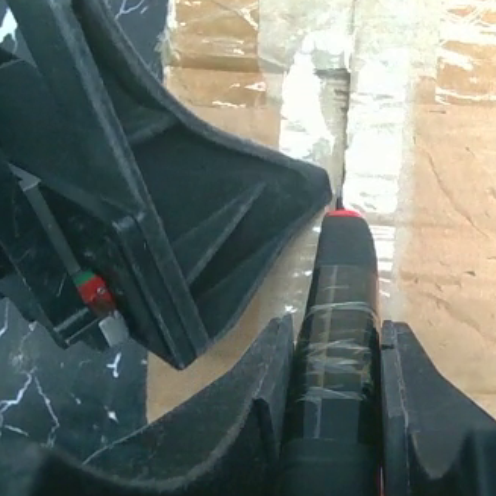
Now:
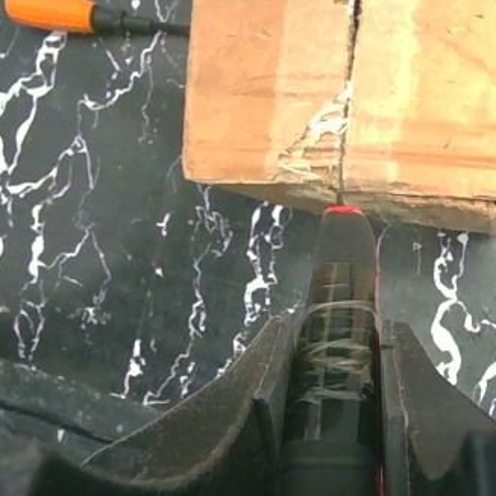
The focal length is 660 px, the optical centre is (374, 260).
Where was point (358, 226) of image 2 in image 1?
moved
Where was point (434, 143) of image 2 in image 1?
hidden
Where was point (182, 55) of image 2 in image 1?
hidden
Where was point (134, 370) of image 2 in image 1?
out of view
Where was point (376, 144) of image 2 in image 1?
hidden
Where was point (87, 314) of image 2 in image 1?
hidden
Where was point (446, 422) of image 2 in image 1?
on the gripper
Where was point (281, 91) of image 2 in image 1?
hidden
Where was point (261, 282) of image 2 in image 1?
hidden
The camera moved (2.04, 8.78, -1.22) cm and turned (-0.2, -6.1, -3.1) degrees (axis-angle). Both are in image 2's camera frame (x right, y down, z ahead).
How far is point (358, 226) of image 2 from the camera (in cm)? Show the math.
In image 1: it moved, so can't triangulate
Depth ≈ 18.9 cm
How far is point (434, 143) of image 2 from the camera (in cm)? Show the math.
In image 1: hidden, so can't triangulate
Depth ≈ 23.8 cm
